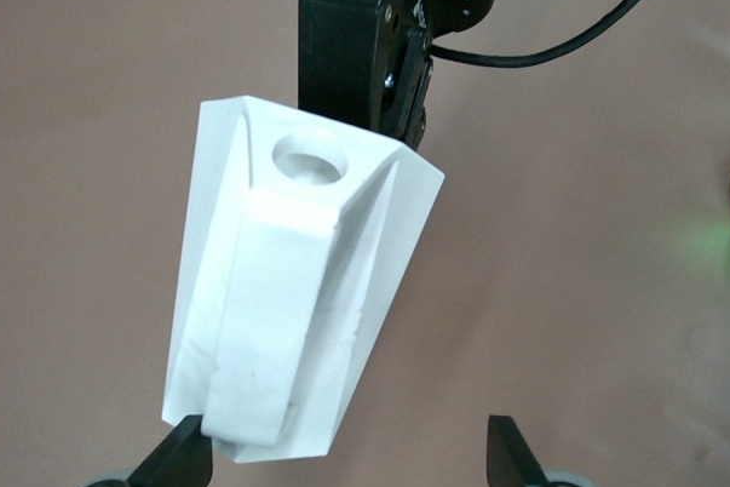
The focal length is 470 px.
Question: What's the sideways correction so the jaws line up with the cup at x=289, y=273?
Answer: 1.4 cm to the left, more or less.

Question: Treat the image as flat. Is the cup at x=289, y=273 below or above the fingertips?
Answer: The cup at x=289, y=273 appears above the fingertips in the image.

